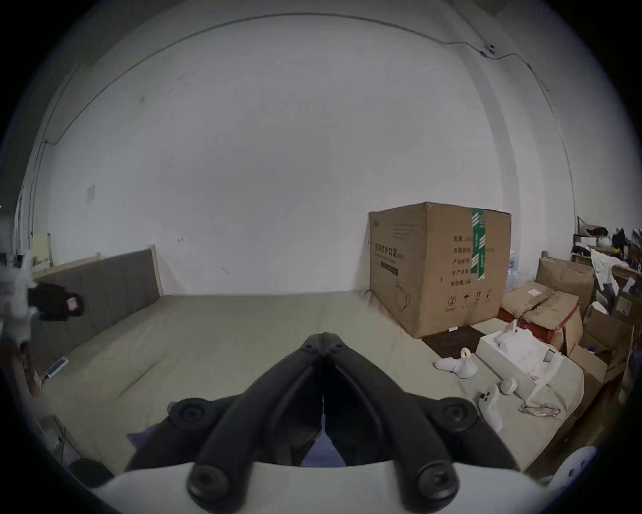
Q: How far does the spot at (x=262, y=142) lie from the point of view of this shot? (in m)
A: 1.01 m
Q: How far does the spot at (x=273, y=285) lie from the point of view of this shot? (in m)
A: 1.16 m
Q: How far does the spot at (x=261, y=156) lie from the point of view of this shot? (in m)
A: 1.03 m
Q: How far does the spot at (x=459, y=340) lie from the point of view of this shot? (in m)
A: 0.54 m
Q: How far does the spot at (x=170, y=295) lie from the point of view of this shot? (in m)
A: 1.08 m
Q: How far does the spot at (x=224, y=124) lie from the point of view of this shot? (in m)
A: 0.96 m
